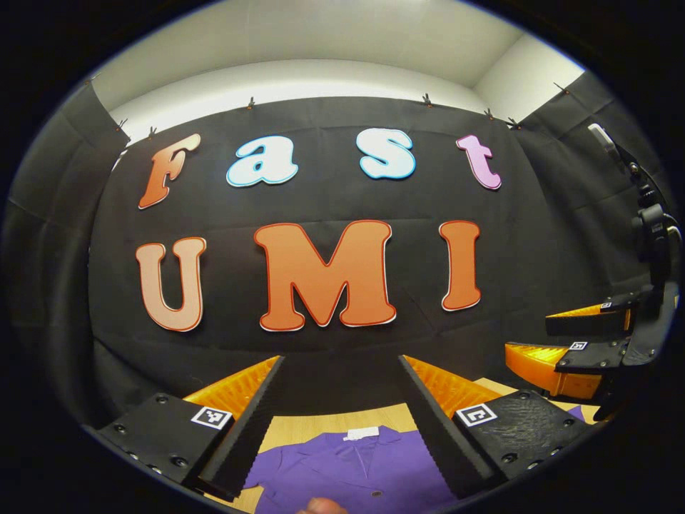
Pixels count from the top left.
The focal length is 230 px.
**The spot at pixel (362,378) and the spot at pixel (491,172): which one is nearer to the camera?**
spot at pixel (362,378)

**depth of the spot at pixel (154,290)
(Unit: centimetres) Digits only.**
60.7

**How much distance separates the camera from the spot at pixel (345,369)? (Unit: centimetres) Digits only.**
63.6

**What's the straight distance from the spot at pixel (362,378) over to the spot at pixel (491,172)? (Unit: centimetres) Digits only.**
104.4

**How far does the spot at pixel (440,103) lie from the point of view of this shot? (Unit: centimetres) Digits only.**
92.6

**At what distance from the camera does the spot at pixel (342,340) appear? (Unit: centimetres) Digits only.**
63.8

**I want to know how far the spot at pixel (440,103) is from the spot at pixel (345,369). (Unit: centimetres) Digits only.**
152.1

**depth from camera for the spot at pixel (372,257)
(Unit: centimetres) Digits only.**
65.4

